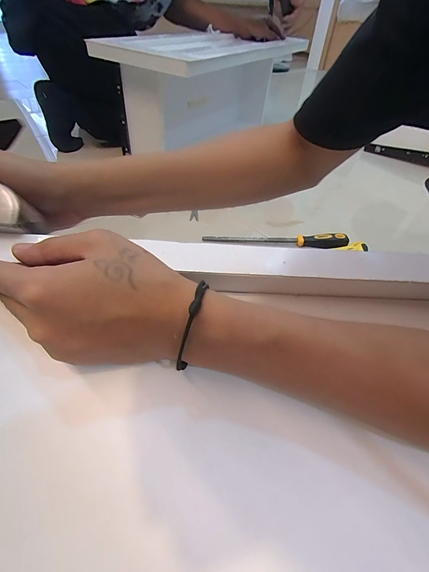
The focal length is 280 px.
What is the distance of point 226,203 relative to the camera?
0.30 metres

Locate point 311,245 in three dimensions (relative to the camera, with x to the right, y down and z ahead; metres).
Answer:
(0.200, -0.084, 0.588)

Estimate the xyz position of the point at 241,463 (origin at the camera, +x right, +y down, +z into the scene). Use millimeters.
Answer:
(16, 108, 172)

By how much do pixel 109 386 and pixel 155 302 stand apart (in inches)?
2.84

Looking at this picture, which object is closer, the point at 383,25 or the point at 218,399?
the point at 218,399

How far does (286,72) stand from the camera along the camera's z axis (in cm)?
209.5

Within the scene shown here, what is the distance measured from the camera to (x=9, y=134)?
0.704 ft

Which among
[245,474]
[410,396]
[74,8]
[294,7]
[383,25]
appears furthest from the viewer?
[294,7]

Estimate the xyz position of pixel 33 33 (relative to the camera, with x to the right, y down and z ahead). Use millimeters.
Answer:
(-441, -617, 693)

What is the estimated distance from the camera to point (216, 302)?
161mm

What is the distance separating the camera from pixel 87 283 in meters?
0.15

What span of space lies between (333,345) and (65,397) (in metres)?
0.17

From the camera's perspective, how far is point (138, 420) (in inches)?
7.00

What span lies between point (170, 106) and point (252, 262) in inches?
30.18

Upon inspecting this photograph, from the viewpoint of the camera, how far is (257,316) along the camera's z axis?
15.8 cm

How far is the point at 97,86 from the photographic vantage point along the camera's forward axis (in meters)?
0.64

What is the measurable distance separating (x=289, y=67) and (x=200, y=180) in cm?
243.1

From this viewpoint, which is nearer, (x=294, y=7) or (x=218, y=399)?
(x=218, y=399)

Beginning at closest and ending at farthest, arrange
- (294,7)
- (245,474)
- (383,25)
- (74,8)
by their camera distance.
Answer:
1. (245,474)
2. (383,25)
3. (74,8)
4. (294,7)

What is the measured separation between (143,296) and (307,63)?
8.967ft

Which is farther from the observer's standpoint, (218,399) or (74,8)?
(74,8)

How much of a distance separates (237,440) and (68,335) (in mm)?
119

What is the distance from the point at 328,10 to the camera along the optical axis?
197.0cm
